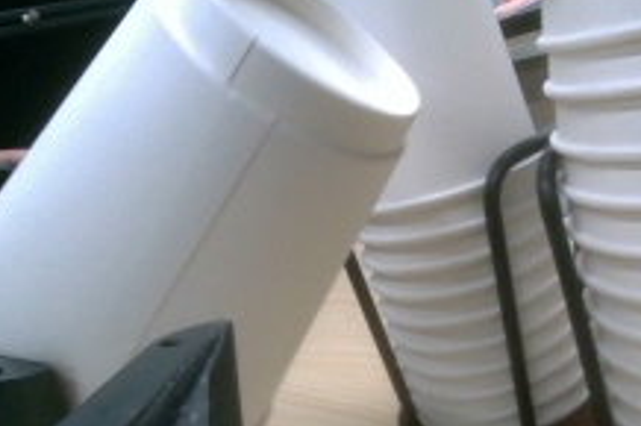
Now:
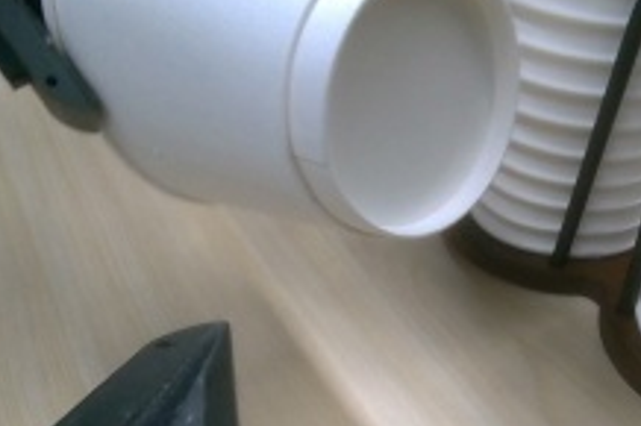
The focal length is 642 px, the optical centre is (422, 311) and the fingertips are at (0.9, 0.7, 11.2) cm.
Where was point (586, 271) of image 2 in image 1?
out of view
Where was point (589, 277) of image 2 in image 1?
out of view
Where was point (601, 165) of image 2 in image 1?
[523, 339]
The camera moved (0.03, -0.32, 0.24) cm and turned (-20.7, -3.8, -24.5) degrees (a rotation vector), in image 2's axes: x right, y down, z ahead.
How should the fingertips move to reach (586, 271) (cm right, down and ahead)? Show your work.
Same point in image 1: out of view, so can't triangulate
Depth by eye ≈ 26.6 cm
Right of the camera = (x − centre x) × depth ÷ focal length = (586 − 422) × 26.6 ÷ 642 = 6.8 cm
Down from the camera = (y − centre y) × depth ÷ focal length = (271 − 311) × 26.6 ÷ 642 = -1.7 cm
Offset = (right, down, depth) − fingertips = (6.8, -1.7, 26.6) − (0.9, 0.7, 11.2) = (5.9, -2.4, 15.4) cm
Between the fingers? no
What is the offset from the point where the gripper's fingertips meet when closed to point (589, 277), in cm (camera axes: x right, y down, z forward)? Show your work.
Same point in image 1: out of view, so can't triangulate
Depth by eye ≈ 26.4 cm
Right of the camera = (x − centre x) × depth ÷ focal length = (589 − 422) × 26.4 ÷ 642 = 6.9 cm
Down from the camera = (y − centre y) × depth ÷ focal length = (277 − 311) × 26.4 ÷ 642 = -1.4 cm
Offset = (right, down, depth) − fingertips = (6.9, -1.4, 26.4) − (0.9, 0.7, 11.2) = (6.0, -2.1, 15.2) cm
Between the fingers? no
